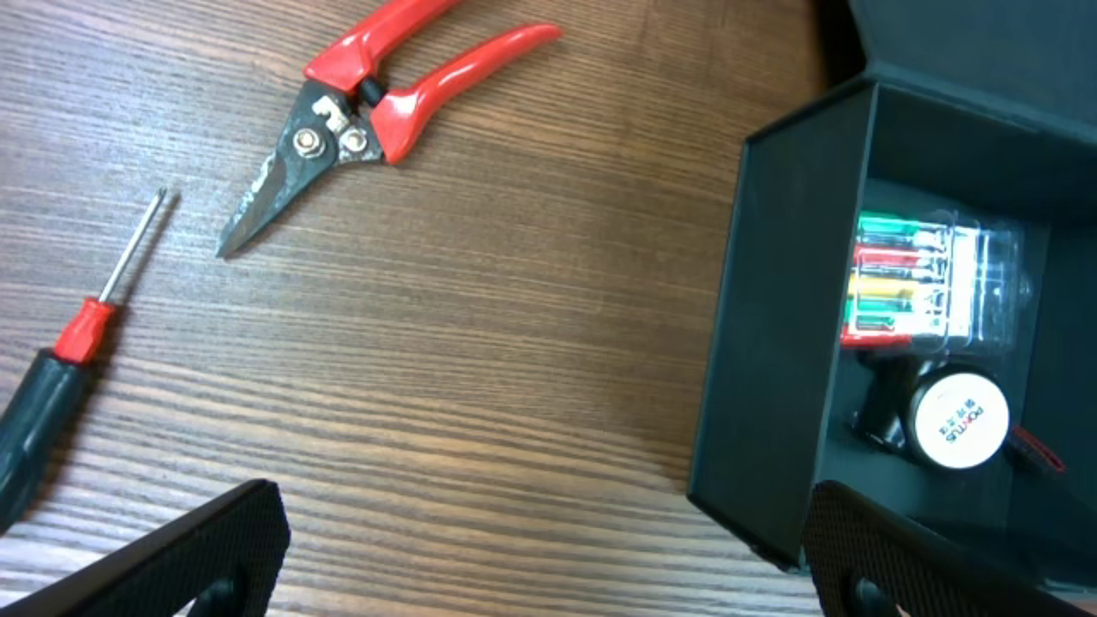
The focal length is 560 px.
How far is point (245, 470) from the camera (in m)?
0.231
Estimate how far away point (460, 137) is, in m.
0.247
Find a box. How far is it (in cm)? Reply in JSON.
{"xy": [957, 129], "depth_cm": 22.2}
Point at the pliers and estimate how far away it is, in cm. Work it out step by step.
Position in the image: (333, 137)
Endpoints: (320, 53), (402, 159)
Apparent span = sqrt((402 - 320)**2 + (159 - 53)**2) = 134 px
Real span ~ 5.1 cm
Distance from the camera = focal length * real span / apparent span = 560 * 5.1 / 134 = 21.3 cm
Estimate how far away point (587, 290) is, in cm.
25.9
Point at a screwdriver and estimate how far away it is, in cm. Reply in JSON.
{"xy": [47, 396], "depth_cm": 20.4}
